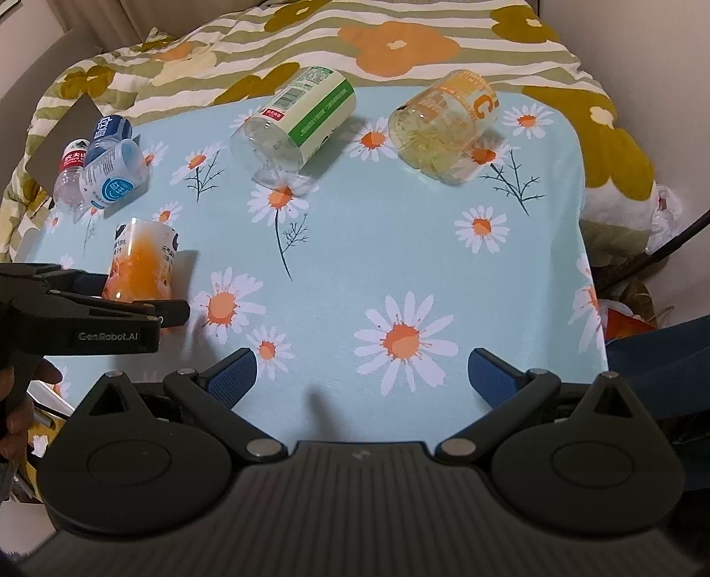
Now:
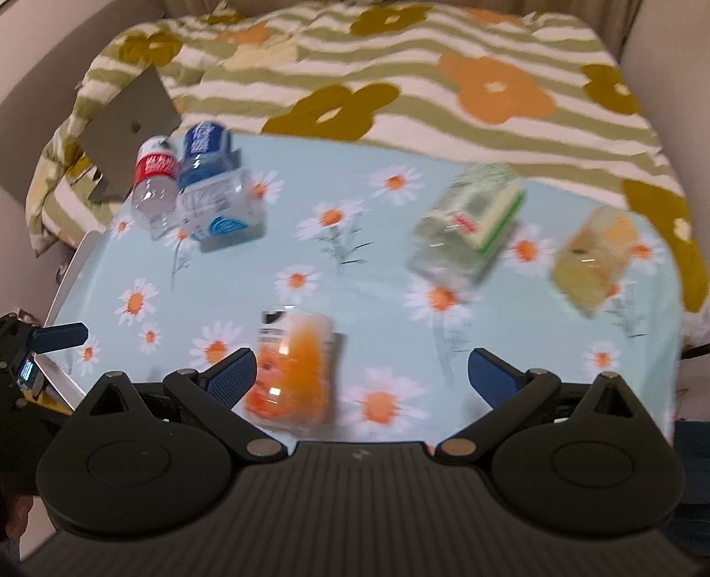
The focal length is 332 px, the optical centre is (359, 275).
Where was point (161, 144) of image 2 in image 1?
[78, 145]
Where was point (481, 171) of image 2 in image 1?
[301, 75]
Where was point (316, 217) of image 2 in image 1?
[186, 164]
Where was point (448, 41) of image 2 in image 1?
[350, 15]
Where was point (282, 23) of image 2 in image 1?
[204, 36]
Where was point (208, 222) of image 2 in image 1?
[101, 186]
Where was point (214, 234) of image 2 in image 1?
[109, 197]
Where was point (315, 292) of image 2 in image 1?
[176, 221]
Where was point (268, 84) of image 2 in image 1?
[190, 91]
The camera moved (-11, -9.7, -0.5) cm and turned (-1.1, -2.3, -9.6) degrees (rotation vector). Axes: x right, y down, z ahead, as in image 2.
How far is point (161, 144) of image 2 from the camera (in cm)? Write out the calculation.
Match in image 1: (78, 145)
Lens distortion: too large to triangulate
Depth ~ 33.8 cm
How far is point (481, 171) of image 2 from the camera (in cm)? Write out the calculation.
Match in image 1: (301, 75)
Lens distortion: too large to triangulate
Depth ~ 24.7 cm
